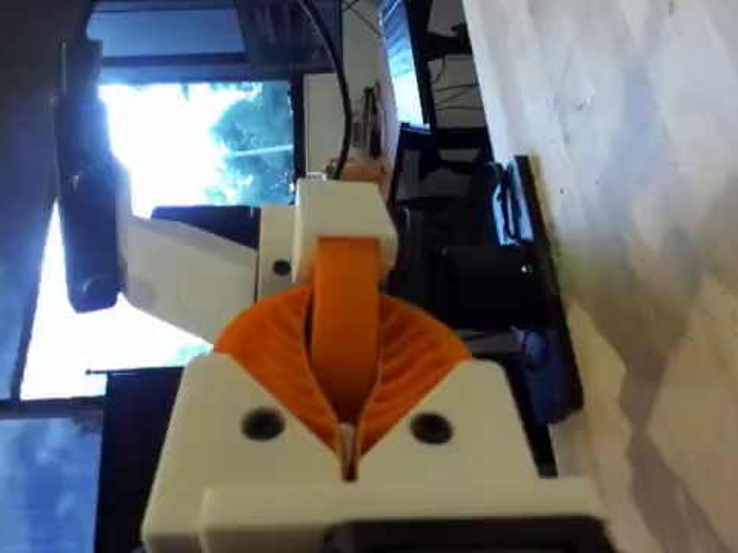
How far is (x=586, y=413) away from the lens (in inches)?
14.59

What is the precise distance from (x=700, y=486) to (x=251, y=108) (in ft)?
11.980

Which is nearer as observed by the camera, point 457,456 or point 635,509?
point 457,456

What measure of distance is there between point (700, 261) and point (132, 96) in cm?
391.4

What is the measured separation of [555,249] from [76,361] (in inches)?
106.34

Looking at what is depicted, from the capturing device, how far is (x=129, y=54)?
3547mm

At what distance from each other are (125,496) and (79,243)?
1.871 metres

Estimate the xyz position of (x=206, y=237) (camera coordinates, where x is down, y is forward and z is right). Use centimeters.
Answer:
(-2.2, 30.6, -9.0)

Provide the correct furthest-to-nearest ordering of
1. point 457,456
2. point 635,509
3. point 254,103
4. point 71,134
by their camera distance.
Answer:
point 254,103 → point 635,509 → point 71,134 → point 457,456

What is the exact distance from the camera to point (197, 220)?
1.102 ft

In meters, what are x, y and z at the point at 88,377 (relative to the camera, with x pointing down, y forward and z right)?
(0.475, 2.571, -1.322)

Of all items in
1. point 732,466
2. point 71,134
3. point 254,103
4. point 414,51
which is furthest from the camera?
point 254,103

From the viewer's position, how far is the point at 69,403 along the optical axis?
2500 mm

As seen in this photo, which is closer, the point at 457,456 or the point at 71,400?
the point at 457,456

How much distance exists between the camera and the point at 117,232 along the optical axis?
31.0cm

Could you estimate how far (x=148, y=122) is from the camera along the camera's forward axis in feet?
11.631

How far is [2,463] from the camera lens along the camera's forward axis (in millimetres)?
2397

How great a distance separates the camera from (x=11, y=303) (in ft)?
8.674

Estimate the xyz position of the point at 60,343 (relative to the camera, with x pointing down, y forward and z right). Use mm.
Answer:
(323, 2614, -1484)

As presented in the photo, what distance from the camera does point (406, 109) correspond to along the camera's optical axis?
3.687 ft

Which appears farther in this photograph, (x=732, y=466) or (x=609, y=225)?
(x=609, y=225)

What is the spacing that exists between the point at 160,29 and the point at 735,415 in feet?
13.281

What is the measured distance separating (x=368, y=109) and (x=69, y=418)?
1.940 metres
